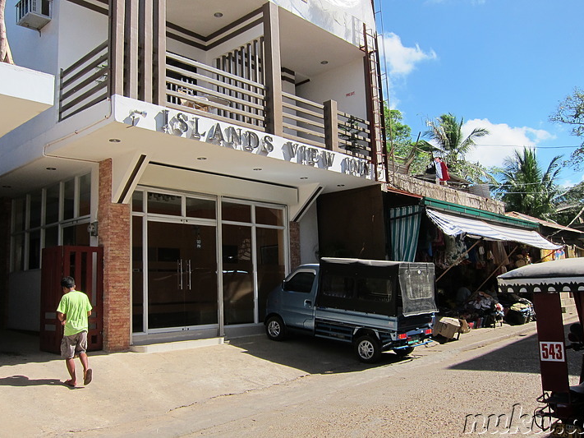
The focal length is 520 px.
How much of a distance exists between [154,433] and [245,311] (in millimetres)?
6745

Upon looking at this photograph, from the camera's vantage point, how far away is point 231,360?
10.0m

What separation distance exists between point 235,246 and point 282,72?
5.98 meters

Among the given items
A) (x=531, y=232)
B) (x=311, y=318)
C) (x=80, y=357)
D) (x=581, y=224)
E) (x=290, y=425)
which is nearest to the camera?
(x=290, y=425)

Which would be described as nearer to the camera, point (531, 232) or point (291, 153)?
point (291, 153)

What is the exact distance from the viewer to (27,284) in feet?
41.8

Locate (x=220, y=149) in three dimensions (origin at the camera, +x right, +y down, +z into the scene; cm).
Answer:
(-138, -135, 994)

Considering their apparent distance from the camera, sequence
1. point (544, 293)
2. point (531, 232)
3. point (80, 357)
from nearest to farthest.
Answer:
point (544, 293)
point (80, 357)
point (531, 232)

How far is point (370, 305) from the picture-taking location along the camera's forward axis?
10207mm

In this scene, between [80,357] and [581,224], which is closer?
[80,357]

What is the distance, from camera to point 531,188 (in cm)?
3374

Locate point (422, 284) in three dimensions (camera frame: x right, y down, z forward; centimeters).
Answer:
(267, 135, 1062)

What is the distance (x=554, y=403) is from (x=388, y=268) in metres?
5.80

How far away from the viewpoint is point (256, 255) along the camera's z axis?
1340 cm

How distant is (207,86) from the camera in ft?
44.8

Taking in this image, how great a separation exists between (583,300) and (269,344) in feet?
25.5

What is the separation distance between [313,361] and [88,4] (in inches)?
347

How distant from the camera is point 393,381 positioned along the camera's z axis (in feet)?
28.2

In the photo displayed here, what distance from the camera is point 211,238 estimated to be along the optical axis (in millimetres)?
12383

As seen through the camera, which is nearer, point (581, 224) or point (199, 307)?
point (199, 307)

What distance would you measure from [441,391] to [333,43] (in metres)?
10.1

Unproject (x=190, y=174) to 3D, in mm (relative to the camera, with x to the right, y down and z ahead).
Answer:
(-2297, -1000, 11611)

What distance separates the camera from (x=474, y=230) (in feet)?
44.2
